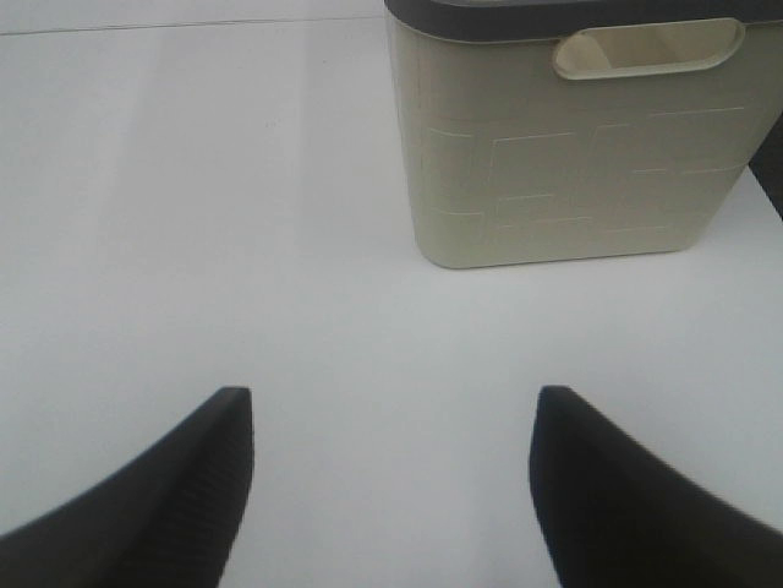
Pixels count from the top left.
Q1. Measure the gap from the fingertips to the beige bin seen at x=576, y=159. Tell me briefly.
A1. 27.3 centimeters away.

